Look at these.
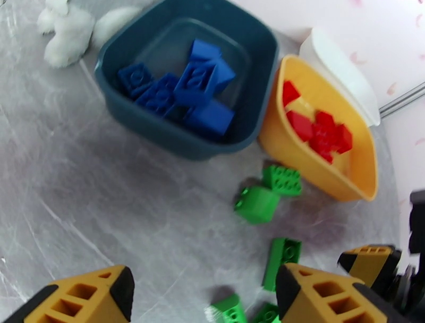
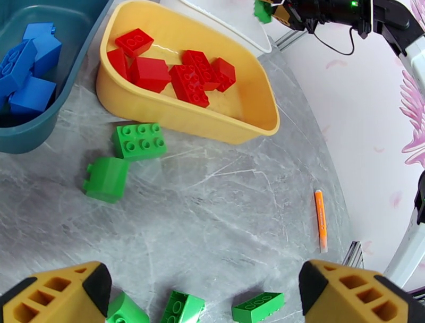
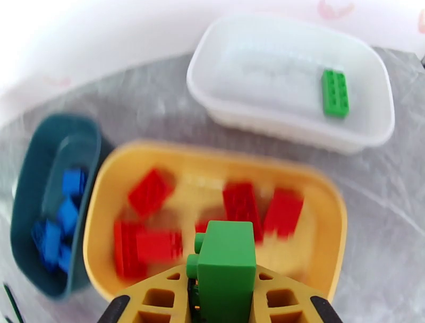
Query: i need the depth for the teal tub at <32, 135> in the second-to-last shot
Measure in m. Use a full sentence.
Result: Seen from the camera, the teal tub at <32, 135> in the second-to-last shot lies at a depth of 0.118 meters.
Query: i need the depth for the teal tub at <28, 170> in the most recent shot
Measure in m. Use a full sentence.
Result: Seen from the camera, the teal tub at <28, 170> in the most recent shot lies at a depth of 0.242 meters.
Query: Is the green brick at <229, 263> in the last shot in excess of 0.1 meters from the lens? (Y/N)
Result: N
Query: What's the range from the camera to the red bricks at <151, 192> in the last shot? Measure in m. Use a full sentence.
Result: Judging by eye, the red bricks at <151, 192> in the last shot is 0.237 meters from the camera.
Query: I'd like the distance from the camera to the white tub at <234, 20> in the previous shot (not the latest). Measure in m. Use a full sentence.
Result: The camera sees the white tub at <234, 20> in the previous shot (not the latest) at a depth of 0.439 meters.
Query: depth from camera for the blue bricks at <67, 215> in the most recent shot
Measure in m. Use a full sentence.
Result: The range from the camera to the blue bricks at <67, 215> in the most recent shot is 0.230 meters.
